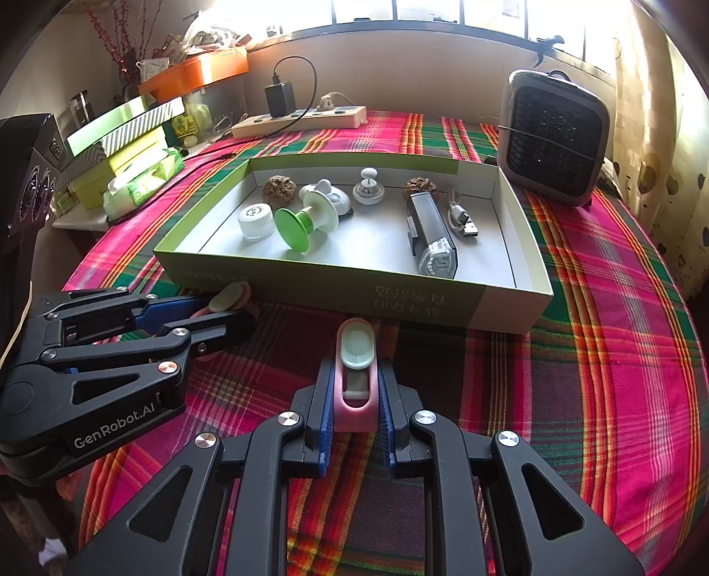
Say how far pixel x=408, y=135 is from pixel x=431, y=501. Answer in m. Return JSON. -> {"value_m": 0.418}
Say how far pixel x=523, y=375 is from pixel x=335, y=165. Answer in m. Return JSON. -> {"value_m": 0.220}
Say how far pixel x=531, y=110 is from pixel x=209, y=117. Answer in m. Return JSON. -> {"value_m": 0.619}
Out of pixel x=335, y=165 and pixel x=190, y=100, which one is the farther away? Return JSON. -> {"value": "pixel x=190, y=100"}
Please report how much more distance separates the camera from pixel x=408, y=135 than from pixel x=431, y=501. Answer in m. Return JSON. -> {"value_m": 0.295}
